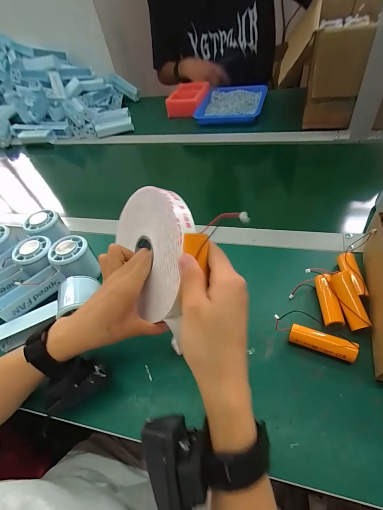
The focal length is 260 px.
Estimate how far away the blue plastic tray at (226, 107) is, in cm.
73.4
